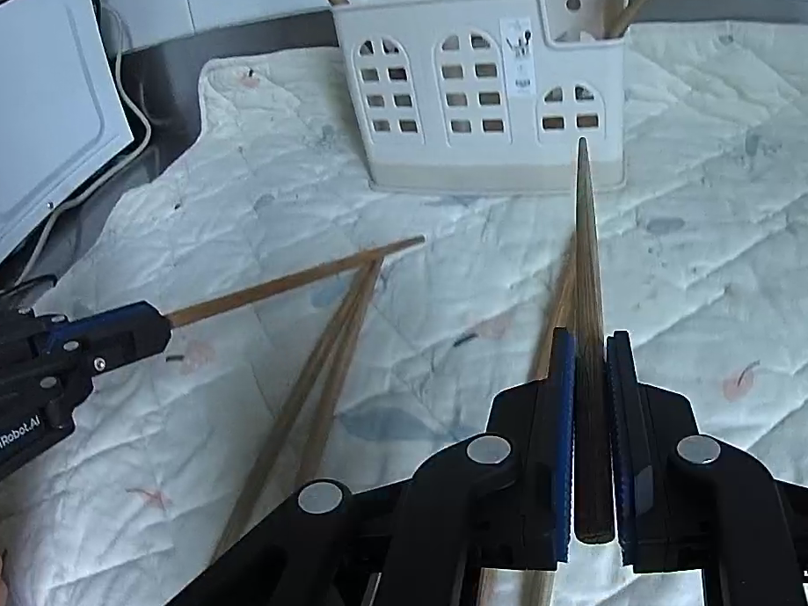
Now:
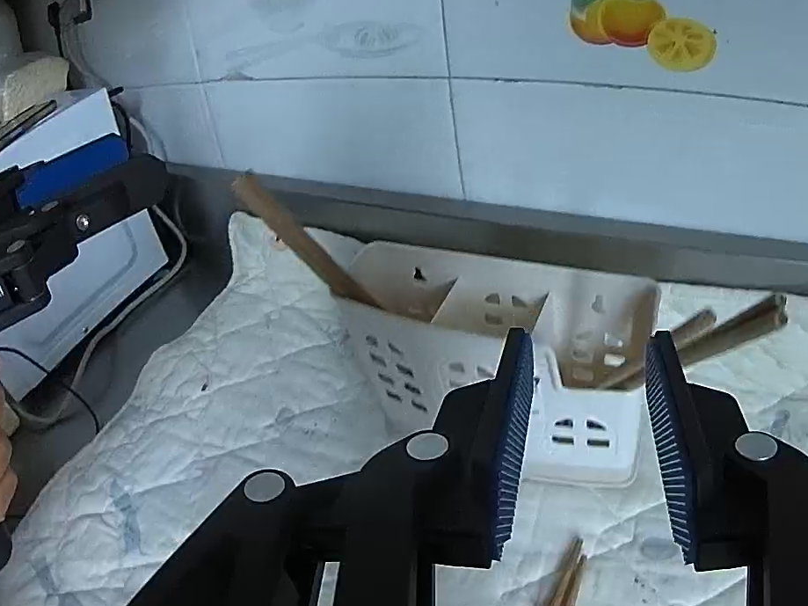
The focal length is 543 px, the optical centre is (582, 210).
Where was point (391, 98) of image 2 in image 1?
out of view
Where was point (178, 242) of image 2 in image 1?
[142, 125]
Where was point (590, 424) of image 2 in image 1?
[578, 92]
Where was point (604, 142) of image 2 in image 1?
out of view
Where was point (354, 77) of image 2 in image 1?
out of view
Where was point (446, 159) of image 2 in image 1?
out of view
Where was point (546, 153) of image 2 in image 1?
out of view
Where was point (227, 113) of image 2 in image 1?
out of view
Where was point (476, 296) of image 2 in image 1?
hidden
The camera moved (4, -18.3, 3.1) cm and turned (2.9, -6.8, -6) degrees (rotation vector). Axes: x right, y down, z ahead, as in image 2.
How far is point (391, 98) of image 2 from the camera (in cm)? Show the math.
In image 1: out of view, so can't triangulate
Estimated depth: about 42.9 cm
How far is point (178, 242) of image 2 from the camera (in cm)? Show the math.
In image 1: (142, 125)
Lens distortion: too large to triangulate
Estimated depth: about 58.0 cm
